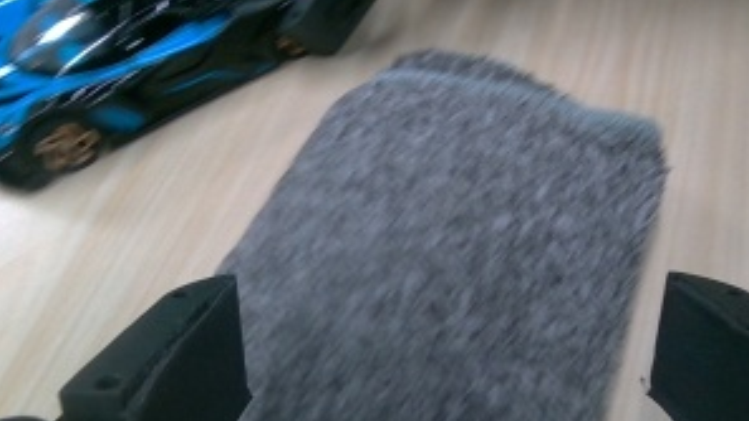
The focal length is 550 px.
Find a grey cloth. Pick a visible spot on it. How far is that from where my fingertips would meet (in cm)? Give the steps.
Where the fingertips would meet: at (443, 306), depth ~ 11.4 cm
Grey cloth: at (455, 308), depth ~ 15.6 cm
Ahead = object depth - fingertip depth = 15.6 - 11.4 = 4.2 cm
Right of the fingertips ~ 0.7 cm
Down from the fingertips ~ 0.3 cm
Distance = sqrt(ahead**2 + right**2 + down**2) = sqrt(4.2**2 + 0.7**2 + 0.3**2) = 4.3 cm
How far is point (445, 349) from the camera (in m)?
0.15
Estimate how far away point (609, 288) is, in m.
0.16
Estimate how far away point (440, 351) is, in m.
0.15
